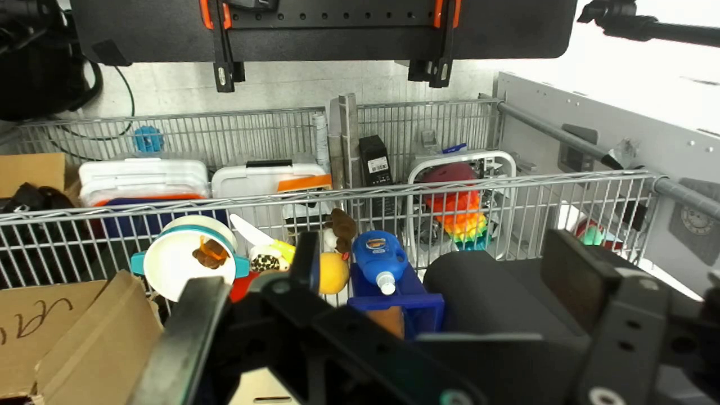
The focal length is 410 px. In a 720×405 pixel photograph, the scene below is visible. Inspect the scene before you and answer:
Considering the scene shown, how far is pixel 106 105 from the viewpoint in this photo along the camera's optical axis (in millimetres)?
1205

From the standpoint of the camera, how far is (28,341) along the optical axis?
0.521 metres

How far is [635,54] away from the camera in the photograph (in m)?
0.892

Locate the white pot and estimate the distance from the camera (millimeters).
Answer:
(169,270), 606 millimeters

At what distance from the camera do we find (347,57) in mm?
515

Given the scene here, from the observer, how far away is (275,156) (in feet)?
4.122

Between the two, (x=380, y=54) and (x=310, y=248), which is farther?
(x=380, y=54)

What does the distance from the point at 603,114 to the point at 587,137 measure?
64mm

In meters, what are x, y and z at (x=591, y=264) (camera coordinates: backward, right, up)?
(-0.130, 0.073, -0.019)

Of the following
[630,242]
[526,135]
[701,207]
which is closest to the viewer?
[701,207]

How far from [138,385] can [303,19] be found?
18.69 inches

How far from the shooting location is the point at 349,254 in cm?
63.7

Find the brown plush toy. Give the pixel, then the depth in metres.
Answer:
(210,253), 0.611 metres

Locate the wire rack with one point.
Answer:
[505, 184]

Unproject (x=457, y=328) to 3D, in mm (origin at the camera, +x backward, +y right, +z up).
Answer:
(-558, 132, -171)

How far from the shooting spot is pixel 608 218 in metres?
0.744

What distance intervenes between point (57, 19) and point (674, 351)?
1.347 m

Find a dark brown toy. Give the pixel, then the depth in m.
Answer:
(342,225), 0.622 m

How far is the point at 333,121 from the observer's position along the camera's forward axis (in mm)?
1137

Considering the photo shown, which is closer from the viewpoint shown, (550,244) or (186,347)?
(186,347)

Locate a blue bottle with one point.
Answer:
(379, 255)

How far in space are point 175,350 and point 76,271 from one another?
673 millimetres
